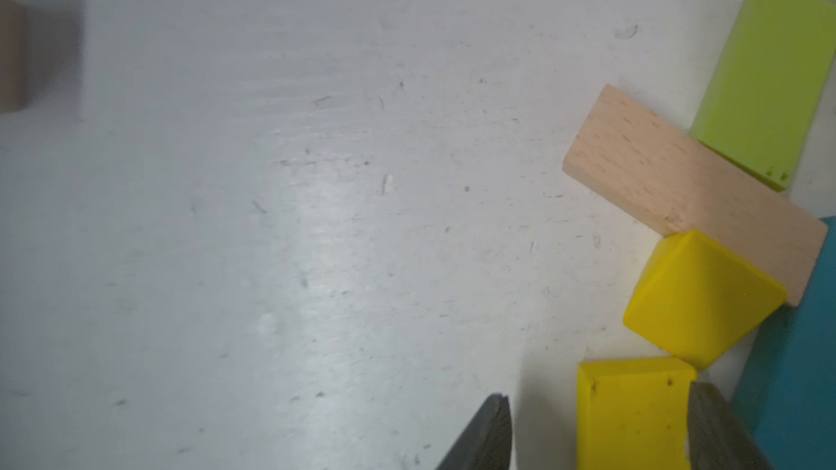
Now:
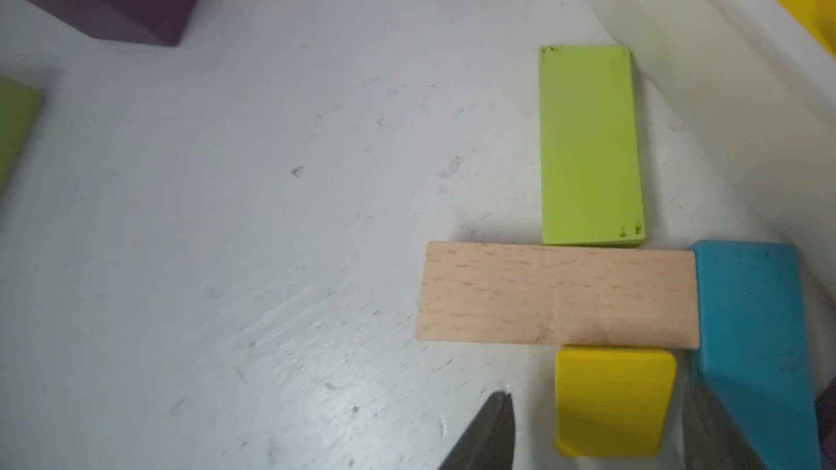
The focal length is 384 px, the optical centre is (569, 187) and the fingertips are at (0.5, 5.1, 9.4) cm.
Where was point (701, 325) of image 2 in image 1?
[807, 289]
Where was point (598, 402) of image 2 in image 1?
[694, 294]
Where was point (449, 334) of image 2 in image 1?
[593, 171]
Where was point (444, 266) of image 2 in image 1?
[611, 111]
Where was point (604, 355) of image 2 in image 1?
[734, 257]
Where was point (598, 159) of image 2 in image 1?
[779, 95]
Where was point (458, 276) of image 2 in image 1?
[620, 127]
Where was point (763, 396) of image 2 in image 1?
out of view
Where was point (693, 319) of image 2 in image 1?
[802, 280]
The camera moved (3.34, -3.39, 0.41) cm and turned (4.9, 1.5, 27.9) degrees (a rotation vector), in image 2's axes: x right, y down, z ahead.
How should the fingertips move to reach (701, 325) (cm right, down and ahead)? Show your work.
Same point in image 1: (807, 289)
Lens distortion: small
Corrected for the turn = (807, 289) rotated by (-4.9, -1.5, -27.9) degrees = (824, 200)
Parallax in y = 200 - 325 = -125 px
Pixels from centre = 200 - 187 = 13 px
Depth = (focal length * move down - pixels from centre * move ahead) / parallax = (384 * (-3.39) - 13 * 0.41) / (-125) = (-1301.76 - 5.33) / (-125) = -1307.09 / (-125) = 10.5 cm
Right of the camera: about 3.6 cm
Down from the camera: about 3.5 cm
From the fingertips = (right, down, depth) - fingertips = (3.6, 3.5, 10.5) - (0.5, 5.1, 9.4) = (3.1, -1.6, 1.1) cm
Between the fingers? no
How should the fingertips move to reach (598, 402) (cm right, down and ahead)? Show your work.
Same point in image 1: (694, 294)
Lens distortion: small
Corrected for the turn = (694, 294) rotated by (-4.9, -1.5, -27.9) degrees = (729, 258)
Parallax in y = 258 - 402 = -144 px
Pixels from centre = 258 - 187 = 71 px
Depth = (focal length * move down - pixels from centre * move ahead) / parallax = (384 * (-3.39) - 71 * 0.41) / (-144) = (-1301.76 - 29.11) / (-144) = -1330.87 / (-144) = 9.2 cm
Right of the camera: about 0.7 cm
Down from the camera: about 4.8 cm
From the fingertips = (right, down, depth) - fingertips = (0.7, 4.8, 9.2) - (0.5, 5.1, 9.4) = (0.2, -0.3, -0.2) cm
Between the fingers? yes
